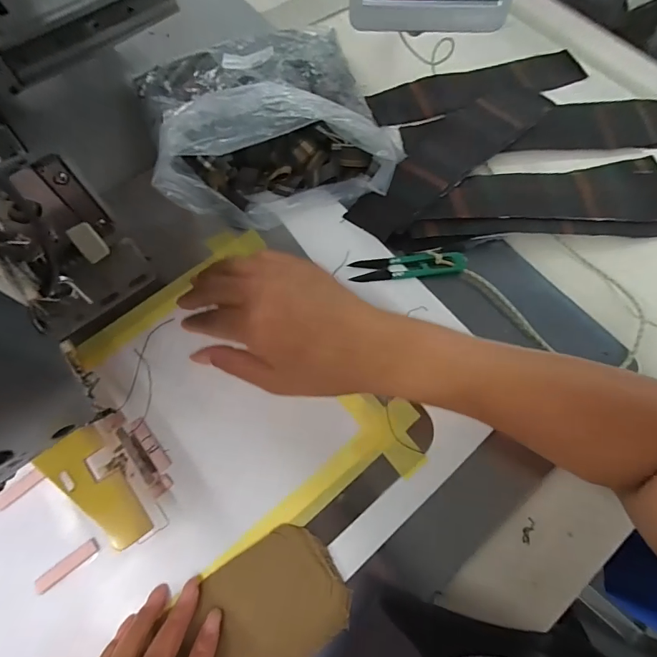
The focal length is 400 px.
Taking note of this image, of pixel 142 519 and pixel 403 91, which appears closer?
pixel 142 519

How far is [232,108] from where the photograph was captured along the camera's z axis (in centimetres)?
32.3

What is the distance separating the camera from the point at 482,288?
0.36m

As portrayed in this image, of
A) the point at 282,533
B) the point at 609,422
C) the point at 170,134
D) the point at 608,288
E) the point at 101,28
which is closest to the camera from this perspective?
the point at 609,422

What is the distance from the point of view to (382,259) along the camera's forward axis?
1.221ft

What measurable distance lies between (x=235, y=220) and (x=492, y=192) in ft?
0.82

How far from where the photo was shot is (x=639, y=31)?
180.9 cm

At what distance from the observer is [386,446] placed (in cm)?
31.2

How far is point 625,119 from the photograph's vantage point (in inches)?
17.75

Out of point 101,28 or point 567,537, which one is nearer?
point 567,537

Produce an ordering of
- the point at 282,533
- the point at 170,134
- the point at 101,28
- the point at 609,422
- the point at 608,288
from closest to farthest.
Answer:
the point at 609,422 < the point at 282,533 < the point at 170,134 < the point at 608,288 < the point at 101,28

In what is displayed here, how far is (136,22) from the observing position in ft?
1.45

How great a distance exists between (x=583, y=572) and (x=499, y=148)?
0.40 m

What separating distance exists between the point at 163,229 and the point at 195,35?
292 mm

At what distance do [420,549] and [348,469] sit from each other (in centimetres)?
14.0

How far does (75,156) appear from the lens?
489 millimetres

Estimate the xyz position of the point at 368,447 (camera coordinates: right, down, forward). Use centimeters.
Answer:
(3.1, 9.2, 31.2)

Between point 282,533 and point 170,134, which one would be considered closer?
point 282,533

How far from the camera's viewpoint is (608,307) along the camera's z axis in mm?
364

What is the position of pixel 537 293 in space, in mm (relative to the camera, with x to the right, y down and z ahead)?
(195, -32, 374)

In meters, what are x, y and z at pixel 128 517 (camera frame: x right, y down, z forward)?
(-0.133, 0.126, 0.267)

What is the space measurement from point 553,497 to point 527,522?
0.03 meters

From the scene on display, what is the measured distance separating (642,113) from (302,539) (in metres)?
0.57
